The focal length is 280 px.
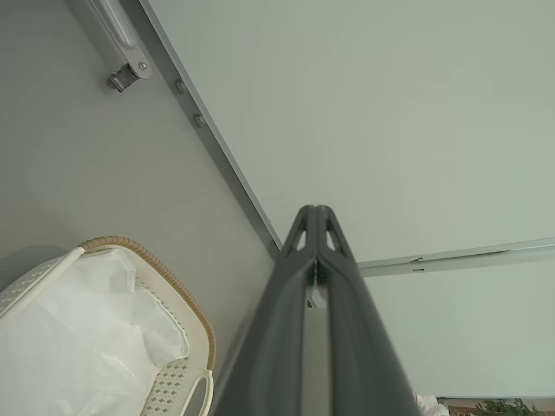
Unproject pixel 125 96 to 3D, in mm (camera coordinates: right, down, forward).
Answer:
(-342, -252, 671)

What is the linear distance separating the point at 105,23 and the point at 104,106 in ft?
0.52

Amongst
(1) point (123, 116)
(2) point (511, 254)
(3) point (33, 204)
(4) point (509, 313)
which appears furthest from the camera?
(4) point (509, 313)

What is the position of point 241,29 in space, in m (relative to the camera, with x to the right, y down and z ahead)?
(-0.079, -0.402, 0.648)

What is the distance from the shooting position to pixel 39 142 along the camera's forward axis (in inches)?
19.57

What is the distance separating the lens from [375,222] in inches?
33.37

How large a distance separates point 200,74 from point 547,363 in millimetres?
1643

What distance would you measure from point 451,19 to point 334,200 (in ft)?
1.65

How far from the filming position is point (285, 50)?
0.65 meters

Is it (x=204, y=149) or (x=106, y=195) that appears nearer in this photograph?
(x=106, y=195)

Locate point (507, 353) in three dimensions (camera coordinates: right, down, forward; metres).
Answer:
(0.938, 0.597, 0.996)

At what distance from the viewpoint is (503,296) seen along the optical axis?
2.807 ft

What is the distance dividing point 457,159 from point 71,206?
2.751 feet

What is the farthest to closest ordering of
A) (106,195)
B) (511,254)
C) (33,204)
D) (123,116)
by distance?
(511,254) > (123,116) > (106,195) > (33,204)

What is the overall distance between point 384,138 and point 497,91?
258 millimetres

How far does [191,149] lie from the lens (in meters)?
0.83

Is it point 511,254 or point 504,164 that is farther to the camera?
point 511,254

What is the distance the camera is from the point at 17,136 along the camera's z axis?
0.47m

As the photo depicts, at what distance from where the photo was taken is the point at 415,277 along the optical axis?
926mm

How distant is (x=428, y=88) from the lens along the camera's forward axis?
600 mm

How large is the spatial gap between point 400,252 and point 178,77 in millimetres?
849

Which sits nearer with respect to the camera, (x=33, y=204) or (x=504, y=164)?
(x=33, y=204)

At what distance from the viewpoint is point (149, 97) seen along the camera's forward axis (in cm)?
73.4
